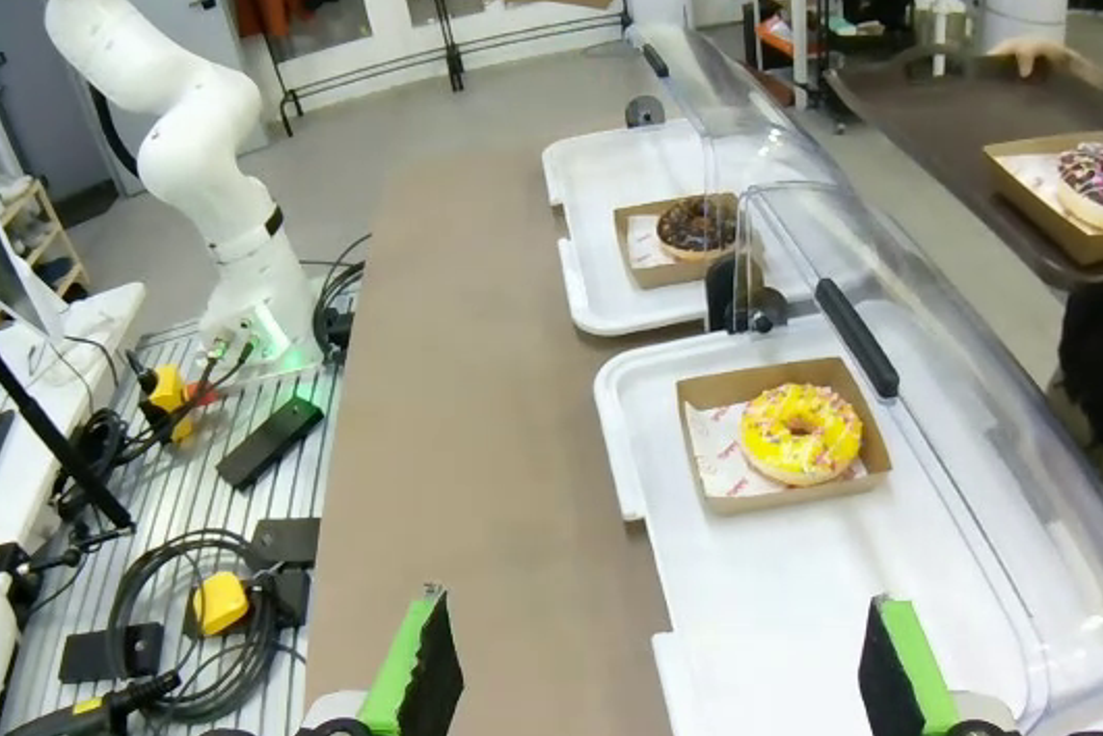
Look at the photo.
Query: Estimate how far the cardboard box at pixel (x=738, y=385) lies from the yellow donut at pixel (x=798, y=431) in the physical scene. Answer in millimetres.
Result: ~74 millimetres
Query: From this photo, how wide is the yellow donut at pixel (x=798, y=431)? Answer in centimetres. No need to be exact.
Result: Something like 9 centimetres.
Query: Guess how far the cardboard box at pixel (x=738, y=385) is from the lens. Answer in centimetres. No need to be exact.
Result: 62 centimetres or so.
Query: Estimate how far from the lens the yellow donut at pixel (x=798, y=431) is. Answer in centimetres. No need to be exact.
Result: Looks like 57 centimetres.
